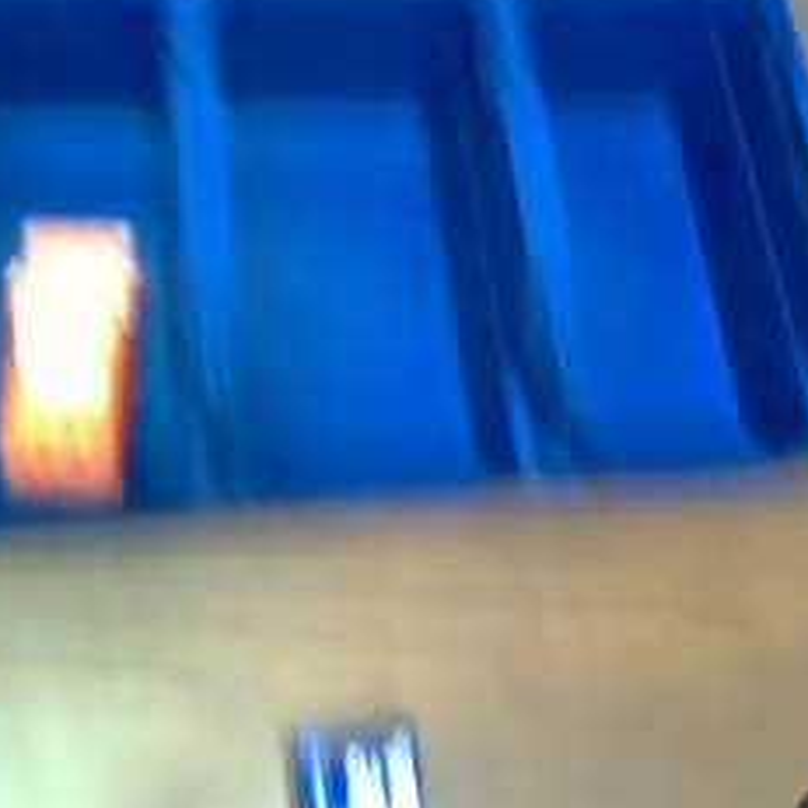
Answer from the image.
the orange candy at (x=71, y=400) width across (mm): 38
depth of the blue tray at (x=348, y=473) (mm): 385
